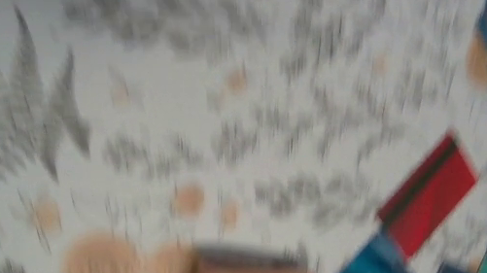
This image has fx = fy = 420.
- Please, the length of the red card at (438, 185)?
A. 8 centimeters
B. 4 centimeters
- A.
